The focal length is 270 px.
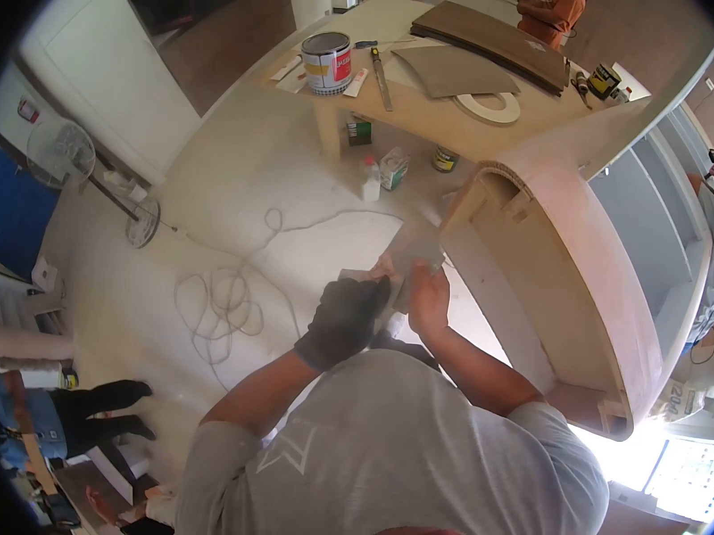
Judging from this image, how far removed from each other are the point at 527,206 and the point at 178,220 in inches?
74.75

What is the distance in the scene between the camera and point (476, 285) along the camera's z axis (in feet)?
2.142

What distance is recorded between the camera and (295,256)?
58.48 inches

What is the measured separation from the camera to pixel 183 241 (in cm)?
152.1

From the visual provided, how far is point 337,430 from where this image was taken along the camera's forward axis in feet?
0.842

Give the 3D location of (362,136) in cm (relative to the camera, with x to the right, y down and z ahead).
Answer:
(2.7, -77.9, 150.2)

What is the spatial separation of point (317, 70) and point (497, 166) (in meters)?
0.695

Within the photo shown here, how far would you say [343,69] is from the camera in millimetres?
723

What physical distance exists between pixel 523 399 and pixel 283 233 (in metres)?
1.415

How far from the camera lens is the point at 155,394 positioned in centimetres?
127.8

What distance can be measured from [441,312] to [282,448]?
28.4cm

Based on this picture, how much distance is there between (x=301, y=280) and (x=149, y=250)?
1199mm

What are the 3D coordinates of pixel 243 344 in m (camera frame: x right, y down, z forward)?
(-0.633, 0.421, 1.379)

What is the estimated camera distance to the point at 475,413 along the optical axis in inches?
9.98

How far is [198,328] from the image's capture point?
140.3 cm

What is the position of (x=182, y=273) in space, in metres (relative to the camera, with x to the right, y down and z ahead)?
(-1.108, 0.034, 1.479)

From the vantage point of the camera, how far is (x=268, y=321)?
141.0 cm

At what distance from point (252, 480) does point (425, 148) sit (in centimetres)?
163.7
